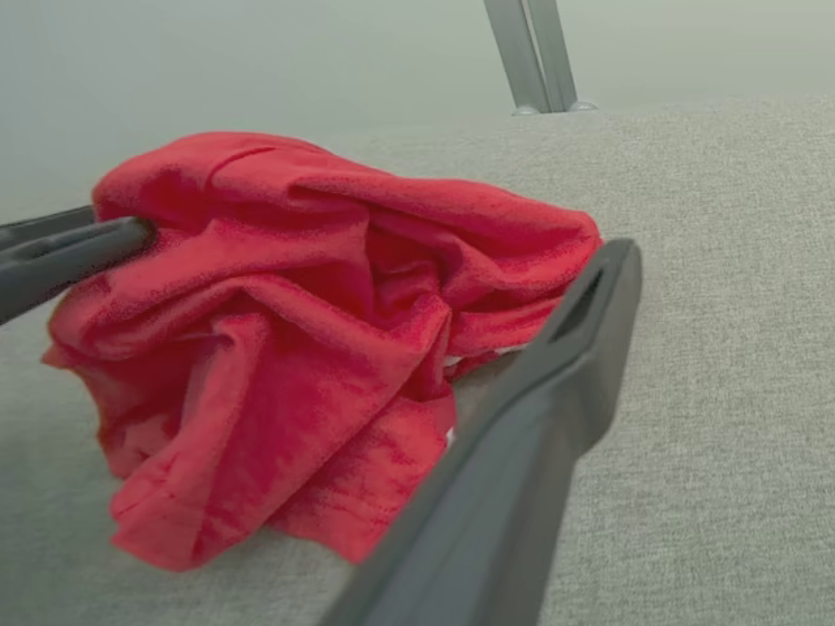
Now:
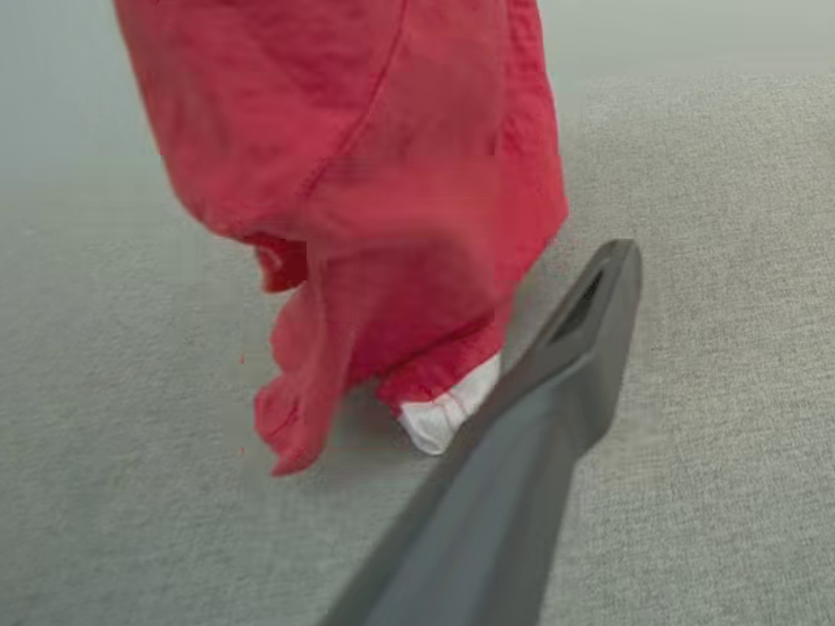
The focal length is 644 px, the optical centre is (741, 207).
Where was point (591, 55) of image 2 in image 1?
[625, 76]
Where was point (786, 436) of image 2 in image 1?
[810, 523]
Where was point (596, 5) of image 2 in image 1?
[634, 28]
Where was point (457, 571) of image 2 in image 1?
on the gripper
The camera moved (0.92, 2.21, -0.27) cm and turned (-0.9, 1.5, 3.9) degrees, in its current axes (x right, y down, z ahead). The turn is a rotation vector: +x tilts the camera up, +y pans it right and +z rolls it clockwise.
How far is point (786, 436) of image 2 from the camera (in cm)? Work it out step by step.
In image 1: (810, 523)
Lens distortion: small
Without the rotation = (810, 523) rotated by (0.9, -1.5, -3.9) degrees = (813, 505)
Shift in y = 505 - 436 = 69 px
Pixels from centre = 505 - 207 = 298 px
Depth = (focal length * move down - pixels from centre * move ahead) / shift = (644 * 2.21 - 298 * (-0.27)) / 69 = (1423.24 - (-80.46)) / 69 = 1503.7 / 69 = 21.8 cm
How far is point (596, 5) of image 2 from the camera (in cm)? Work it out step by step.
In image 1: (634, 28)
Lens distortion: small
Without the rotation = (634, 28) rotated by (0.9, -1.5, -3.9) degrees = (604, 24)
Shift in y = 24 - 5 = 19 px
Pixels from centre = 24 - 207 = -183 px
Depth = (focal length * move down - pixels from centre * move ahead) / shift = (644 * 2.21 - (-183) * (-0.27)) / 19 = (1423.24 - 49.41) / 19 = 1373.83 / 19 = 72.3 cm
